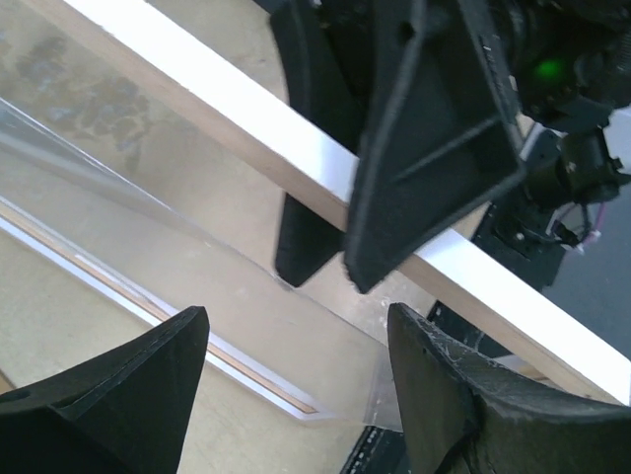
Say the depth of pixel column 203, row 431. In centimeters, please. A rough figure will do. 41 centimeters or so.
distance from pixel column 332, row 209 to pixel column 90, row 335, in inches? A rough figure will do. Around 14 inches.
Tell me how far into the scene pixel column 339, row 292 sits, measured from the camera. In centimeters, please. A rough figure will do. Around 48 centimeters.
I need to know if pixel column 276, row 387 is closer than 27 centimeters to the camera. no
